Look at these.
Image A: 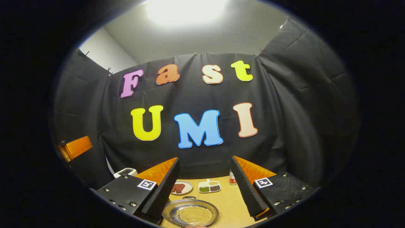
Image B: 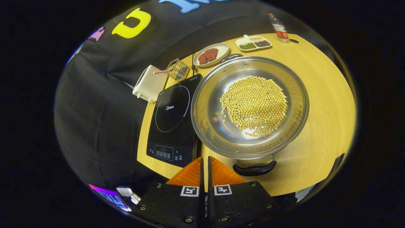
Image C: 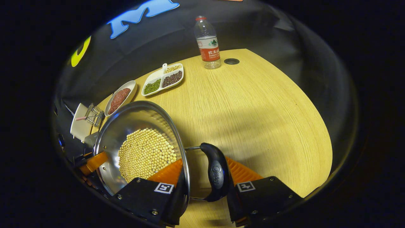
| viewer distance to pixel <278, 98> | 7.1 inches |
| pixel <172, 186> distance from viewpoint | 2.5 inches |
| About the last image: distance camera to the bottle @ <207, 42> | 8.2 inches |
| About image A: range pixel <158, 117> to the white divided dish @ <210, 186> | 28.2 inches |
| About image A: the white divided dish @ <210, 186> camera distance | 22.2 inches |
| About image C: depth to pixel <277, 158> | 4.7 inches |
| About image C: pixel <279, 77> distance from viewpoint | 8.5 inches |
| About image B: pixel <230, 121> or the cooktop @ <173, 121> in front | pixel <230, 121> |
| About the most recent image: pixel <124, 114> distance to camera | 7.1 inches |
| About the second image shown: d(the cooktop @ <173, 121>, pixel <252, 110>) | 10.0 inches |
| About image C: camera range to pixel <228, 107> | 7.8 inches |
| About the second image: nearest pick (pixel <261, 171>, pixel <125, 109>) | pixel <261, 171> |
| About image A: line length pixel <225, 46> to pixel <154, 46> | 60.0 inches |
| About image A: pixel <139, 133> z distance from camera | 28.3 inches |
